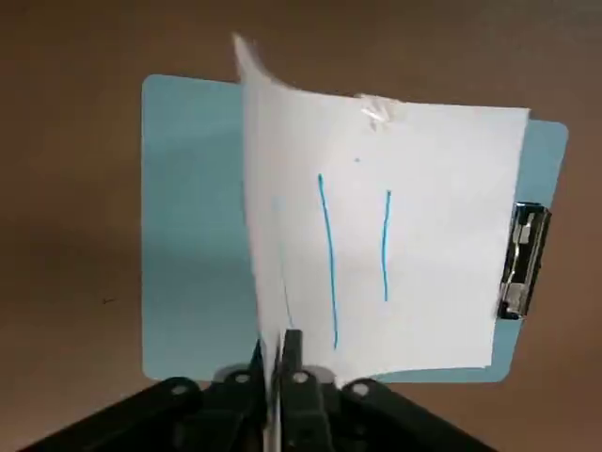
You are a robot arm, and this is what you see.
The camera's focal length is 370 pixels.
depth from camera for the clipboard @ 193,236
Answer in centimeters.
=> It's 26 centimeters away.
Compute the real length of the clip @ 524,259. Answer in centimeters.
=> Around 10 centimeters long.
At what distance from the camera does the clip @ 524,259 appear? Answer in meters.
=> 0.30 meters from the camera.
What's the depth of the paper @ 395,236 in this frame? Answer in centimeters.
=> Somewhere near 28 centimeters.
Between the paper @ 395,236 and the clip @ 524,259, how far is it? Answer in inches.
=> Somewhere around 4 inches.
